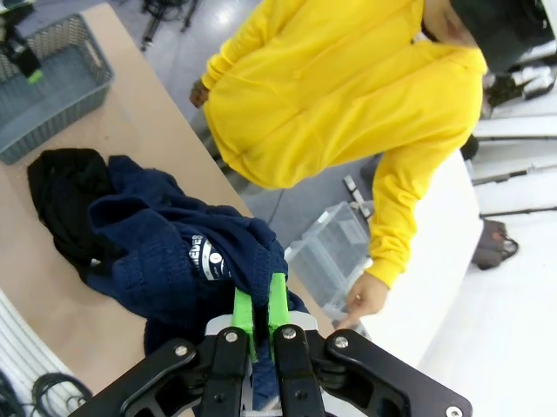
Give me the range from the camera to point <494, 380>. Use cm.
121.5 centimeters from the camera.
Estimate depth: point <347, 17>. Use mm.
Depth: 527 millimeters.
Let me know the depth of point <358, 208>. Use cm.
Close to 222.0 centimeters.
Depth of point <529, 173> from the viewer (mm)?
I'd say 1856 millimeters.
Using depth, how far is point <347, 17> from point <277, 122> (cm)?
roughly 30.2 centimeters
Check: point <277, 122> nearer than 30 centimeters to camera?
no
